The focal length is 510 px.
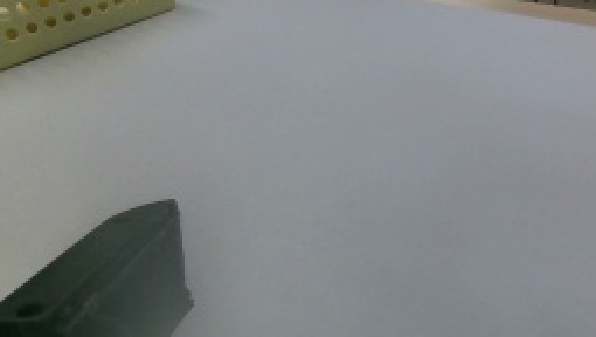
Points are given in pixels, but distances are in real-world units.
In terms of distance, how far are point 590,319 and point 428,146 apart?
121mm

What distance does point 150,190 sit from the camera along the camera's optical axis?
0.256m

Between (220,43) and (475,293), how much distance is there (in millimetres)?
301

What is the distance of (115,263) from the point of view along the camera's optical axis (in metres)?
0.072

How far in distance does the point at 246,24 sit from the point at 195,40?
0.157ft

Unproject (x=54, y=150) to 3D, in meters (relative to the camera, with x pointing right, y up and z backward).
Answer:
(-0.132, 0.009, -0.299)

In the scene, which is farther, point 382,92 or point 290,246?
point 382,92

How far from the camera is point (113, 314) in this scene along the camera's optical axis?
6.9cm

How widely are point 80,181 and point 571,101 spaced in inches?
10.63

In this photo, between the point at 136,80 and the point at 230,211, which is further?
the point at 136,80

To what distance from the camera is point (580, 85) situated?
29.4cm

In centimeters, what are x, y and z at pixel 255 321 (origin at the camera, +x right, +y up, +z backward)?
(-1.4, -5.4, -18.2)

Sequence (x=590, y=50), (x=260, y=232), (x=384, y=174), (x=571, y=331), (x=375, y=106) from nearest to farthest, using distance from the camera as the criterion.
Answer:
(x=571, y=331)
(x=260, y=232)
(x=384, y=174)
(x=375, y=106)
(x=590, y=50)

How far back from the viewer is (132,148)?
0.291 meters

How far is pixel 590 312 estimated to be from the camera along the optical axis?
16.3cm

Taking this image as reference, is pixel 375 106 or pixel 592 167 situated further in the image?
pixel 375 106

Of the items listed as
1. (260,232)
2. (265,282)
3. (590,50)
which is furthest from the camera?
(590,50)

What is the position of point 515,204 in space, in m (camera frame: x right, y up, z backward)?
(0.096, -0.016, -0.213)

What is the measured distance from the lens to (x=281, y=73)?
1.156ft

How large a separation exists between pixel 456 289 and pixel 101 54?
341 mm

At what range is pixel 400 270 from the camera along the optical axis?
0.192 metres

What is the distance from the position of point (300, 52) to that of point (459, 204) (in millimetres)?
203

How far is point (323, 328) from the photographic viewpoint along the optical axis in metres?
0.175
